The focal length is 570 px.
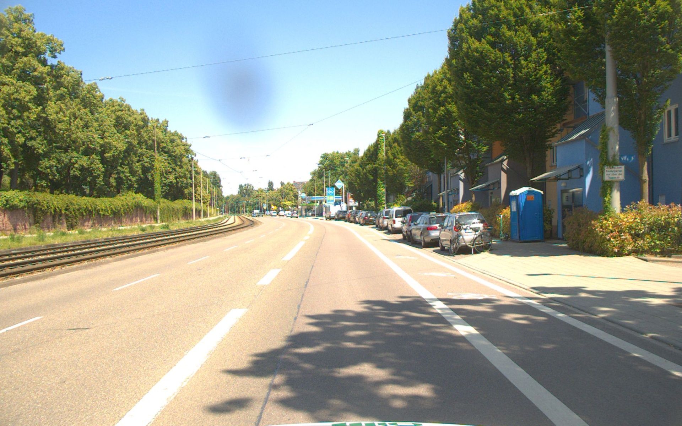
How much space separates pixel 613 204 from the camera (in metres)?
21.9

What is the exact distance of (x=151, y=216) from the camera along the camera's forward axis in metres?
73.6

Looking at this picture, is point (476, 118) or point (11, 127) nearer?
point (476, 118)

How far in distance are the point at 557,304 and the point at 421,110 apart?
40.2m

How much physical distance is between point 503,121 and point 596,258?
11242mm

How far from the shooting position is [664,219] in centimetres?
1711

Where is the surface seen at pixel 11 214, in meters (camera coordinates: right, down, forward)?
(-22.45, 0.31, 38.48)

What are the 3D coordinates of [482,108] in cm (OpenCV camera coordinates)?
(644, -457, 2709)

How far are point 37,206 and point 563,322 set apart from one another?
41.9 meters

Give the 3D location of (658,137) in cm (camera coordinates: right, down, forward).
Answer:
(1172, -259, 2154)

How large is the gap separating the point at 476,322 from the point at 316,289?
3845 millimetres

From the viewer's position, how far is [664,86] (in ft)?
69.1

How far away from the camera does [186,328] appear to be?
769cm

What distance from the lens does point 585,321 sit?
27.2 feet

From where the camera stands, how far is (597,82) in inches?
733

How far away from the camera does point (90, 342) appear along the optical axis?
22.9 feet

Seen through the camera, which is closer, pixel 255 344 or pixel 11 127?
pixel 255 344

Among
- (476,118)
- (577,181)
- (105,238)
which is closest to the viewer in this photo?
(577,181)

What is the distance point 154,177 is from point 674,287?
7151 cm

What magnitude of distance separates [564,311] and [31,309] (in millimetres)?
8826

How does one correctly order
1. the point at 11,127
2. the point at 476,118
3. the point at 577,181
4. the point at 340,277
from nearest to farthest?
1. the point at 340,277
2. the point at 577,181
3. the point at 476,118
4. the point at 11,127

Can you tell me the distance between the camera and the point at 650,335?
754 cm

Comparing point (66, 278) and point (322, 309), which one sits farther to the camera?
point (66, 278)
